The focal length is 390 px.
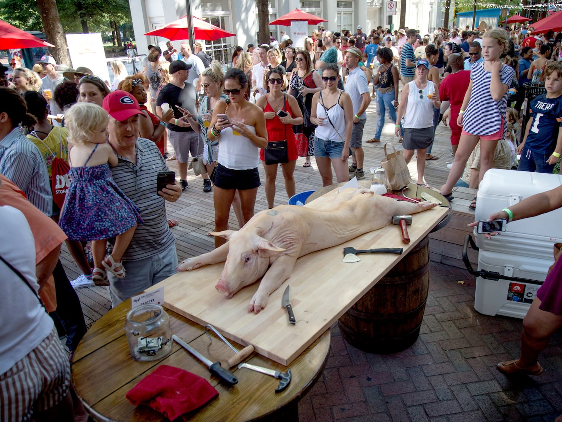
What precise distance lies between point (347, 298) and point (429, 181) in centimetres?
548

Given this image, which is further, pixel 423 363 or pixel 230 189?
pixel 230 189

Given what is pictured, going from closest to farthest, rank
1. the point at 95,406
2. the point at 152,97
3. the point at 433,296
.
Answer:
the point at 95,406
the point at 433,296
the point at 152,97

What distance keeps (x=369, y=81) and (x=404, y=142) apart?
720cm

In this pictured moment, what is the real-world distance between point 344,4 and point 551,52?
837 inches

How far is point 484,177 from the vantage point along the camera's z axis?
11.9 feet

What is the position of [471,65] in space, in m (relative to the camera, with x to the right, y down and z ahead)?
(3.99, -3.06, 8.29)

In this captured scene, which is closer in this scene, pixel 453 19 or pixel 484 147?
pixel 484 147

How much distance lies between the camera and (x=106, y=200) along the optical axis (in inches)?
99.1

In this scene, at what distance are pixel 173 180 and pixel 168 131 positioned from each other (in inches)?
174

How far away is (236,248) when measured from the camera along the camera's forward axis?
7.46ft

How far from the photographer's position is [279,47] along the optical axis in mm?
13789

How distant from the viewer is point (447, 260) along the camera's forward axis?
15.1 ft

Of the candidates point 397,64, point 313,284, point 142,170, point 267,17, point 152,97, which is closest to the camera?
point 313,284

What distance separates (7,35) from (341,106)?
6.61 metres

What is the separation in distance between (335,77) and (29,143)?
378 centimetres

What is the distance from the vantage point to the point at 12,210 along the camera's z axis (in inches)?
65.2

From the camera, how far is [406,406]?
2.83 metres

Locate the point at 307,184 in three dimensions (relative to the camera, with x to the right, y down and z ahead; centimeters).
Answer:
(49, -48, 713)

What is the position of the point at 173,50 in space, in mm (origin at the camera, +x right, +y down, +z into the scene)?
(-3557, -5304, 12998)

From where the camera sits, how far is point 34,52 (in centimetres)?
1603

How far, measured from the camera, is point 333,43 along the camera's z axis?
14.6 meters

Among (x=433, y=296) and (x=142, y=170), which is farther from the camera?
(x=433, y=296)
